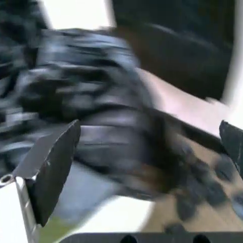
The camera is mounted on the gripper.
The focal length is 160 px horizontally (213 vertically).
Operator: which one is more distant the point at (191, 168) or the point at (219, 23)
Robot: the point at (191, 168)
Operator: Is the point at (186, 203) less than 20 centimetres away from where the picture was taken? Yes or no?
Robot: no
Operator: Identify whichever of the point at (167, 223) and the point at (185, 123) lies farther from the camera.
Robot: the point at (185, 123)
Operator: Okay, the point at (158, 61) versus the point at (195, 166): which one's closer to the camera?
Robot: the point at (158, 61)
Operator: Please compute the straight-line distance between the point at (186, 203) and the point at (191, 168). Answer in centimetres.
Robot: 9.0 centimetres
